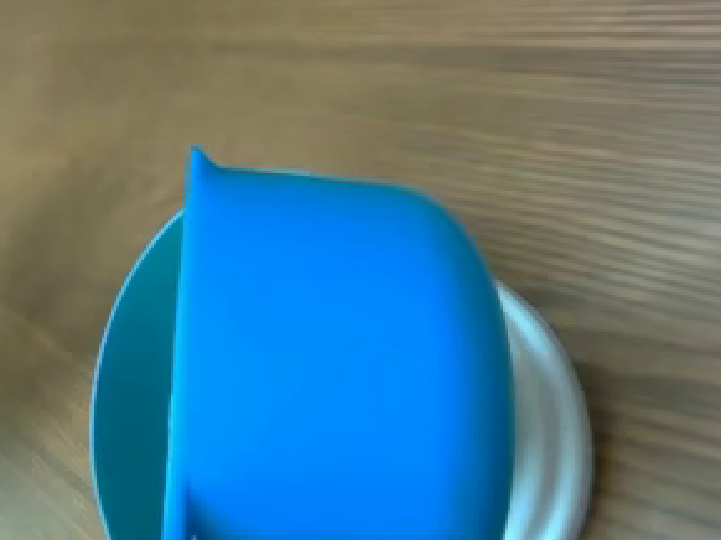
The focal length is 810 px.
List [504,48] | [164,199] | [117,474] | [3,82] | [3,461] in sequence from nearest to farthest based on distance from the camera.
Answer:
1. [117,474]
2. [504,48]
3. [164,199]
4. [3,461]
5. [3,82]

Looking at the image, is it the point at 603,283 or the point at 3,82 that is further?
the point at 3,82

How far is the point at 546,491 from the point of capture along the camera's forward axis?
0.936 feet

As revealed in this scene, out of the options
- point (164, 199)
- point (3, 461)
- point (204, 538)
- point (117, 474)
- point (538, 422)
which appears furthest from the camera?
point (3, 461)

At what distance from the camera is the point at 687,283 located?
0.302 meters

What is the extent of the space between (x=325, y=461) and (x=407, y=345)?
2.0 cm

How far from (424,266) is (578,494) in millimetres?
197

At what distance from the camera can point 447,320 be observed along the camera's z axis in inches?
4.56

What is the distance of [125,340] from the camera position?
32.5 cm

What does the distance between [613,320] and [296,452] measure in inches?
9.24

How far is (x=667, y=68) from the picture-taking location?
32.3 cm

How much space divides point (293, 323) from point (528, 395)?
0.650 feet

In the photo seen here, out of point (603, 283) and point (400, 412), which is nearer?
point (400, 412)

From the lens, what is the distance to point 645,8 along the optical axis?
33.3 centimetres

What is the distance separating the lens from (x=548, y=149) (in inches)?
13.48

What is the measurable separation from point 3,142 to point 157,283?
1.233 feet

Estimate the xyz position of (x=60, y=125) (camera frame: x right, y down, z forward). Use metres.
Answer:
(-0.220, -0.108, 0.571)

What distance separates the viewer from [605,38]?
0.339m

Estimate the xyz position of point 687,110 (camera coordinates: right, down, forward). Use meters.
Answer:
(0.111, -0.055, 0.316)

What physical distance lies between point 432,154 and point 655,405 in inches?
5.52

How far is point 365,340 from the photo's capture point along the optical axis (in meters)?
0.108

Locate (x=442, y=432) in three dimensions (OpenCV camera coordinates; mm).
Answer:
(10, 21, 108)

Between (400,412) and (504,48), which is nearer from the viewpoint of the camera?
(400,412)
